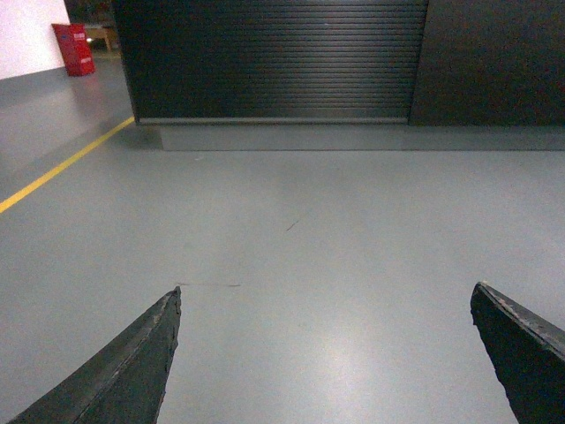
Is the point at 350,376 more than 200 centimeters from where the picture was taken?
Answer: No
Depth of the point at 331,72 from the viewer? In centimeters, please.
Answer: Around 165.3 centimeters
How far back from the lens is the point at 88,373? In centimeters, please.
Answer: Around 7.0 centimeters
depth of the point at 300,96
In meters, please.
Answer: Around 1.720 meters
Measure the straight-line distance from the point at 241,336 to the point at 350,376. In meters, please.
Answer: Around 0.265 meters
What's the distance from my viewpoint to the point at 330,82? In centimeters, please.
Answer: Around 167.6 centimeters
